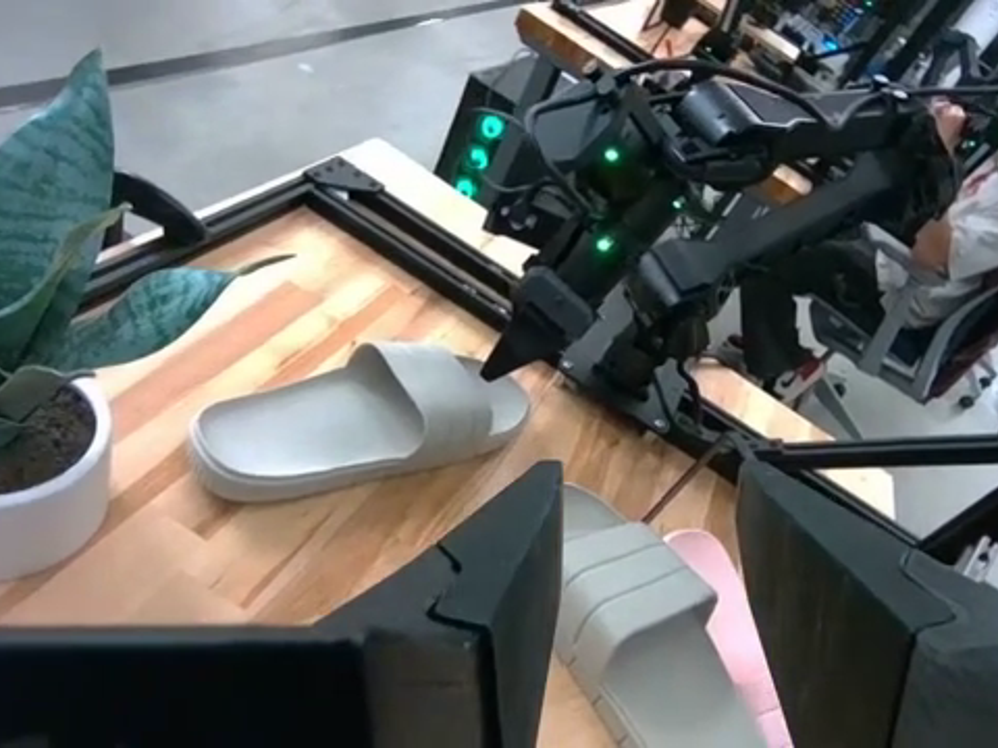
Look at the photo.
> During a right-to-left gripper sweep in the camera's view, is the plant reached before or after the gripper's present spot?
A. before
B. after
B
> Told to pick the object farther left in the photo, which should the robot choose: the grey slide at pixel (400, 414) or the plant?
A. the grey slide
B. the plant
B
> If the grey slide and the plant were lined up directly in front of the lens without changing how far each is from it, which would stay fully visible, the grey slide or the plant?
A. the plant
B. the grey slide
A
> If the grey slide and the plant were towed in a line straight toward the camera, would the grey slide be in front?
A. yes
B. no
B
